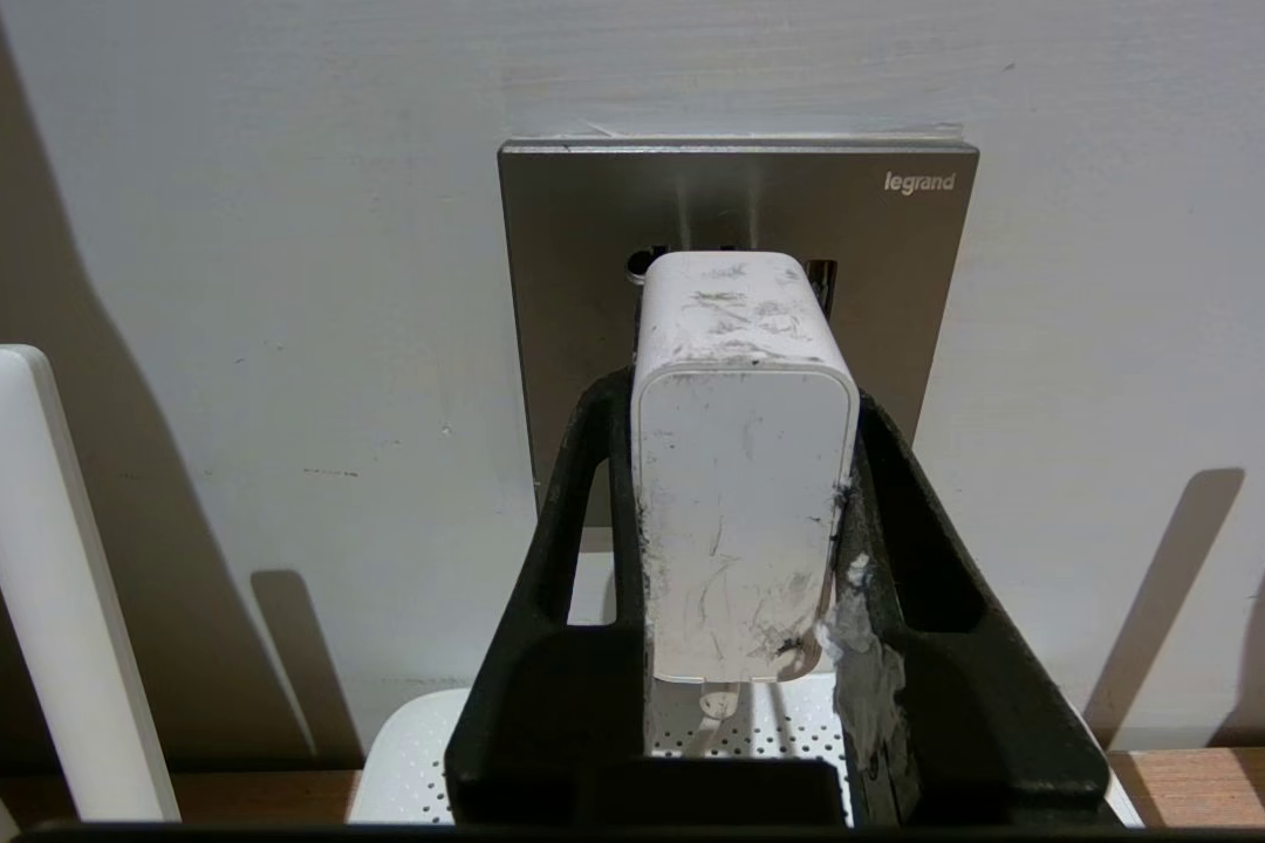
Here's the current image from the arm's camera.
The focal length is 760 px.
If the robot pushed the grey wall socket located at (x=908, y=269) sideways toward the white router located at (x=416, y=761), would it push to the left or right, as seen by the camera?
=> Left.
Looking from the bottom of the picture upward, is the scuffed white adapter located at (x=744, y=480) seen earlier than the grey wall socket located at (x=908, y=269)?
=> Yes.
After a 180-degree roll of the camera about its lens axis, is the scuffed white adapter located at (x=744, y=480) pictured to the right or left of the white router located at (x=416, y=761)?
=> Left.
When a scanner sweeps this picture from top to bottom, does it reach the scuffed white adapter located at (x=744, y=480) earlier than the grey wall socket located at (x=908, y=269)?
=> No.
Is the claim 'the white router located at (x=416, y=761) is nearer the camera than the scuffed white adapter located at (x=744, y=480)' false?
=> Yes.
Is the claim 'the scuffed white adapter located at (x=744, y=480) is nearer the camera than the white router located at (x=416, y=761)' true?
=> Yes.
